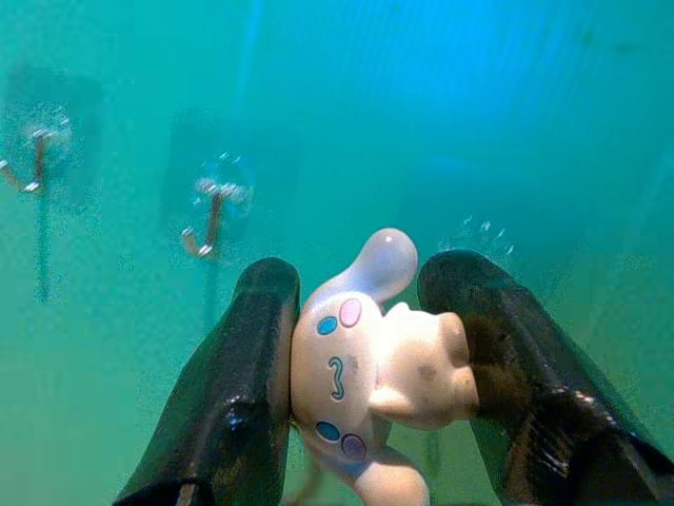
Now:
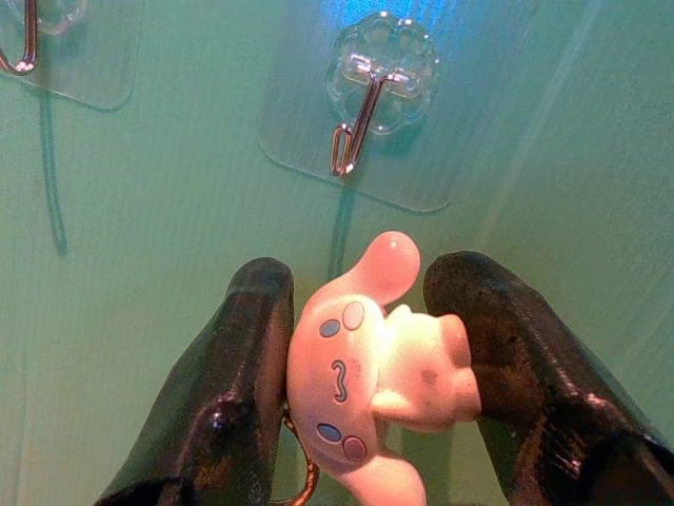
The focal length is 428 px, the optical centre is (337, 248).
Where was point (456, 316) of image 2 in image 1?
on the gripper
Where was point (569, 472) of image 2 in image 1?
on the gripper
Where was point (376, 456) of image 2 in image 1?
moved
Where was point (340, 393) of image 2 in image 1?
moved
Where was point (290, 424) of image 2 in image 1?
on the gripper
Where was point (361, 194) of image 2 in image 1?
hidden
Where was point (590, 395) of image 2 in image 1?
on the gripper
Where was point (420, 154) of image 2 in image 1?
hidden
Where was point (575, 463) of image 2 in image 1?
on the gripper
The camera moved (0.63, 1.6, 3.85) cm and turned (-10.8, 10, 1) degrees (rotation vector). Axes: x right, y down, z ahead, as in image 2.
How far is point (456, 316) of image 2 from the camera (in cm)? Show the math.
Match in image 1: it moves with the camera, so can't triangulate
Depth ≈ 8.3 cm
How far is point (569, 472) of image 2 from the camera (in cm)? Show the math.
Match in image 1: it moves with the camera, so can't triangulate
Depth ≈ 6.0 cm
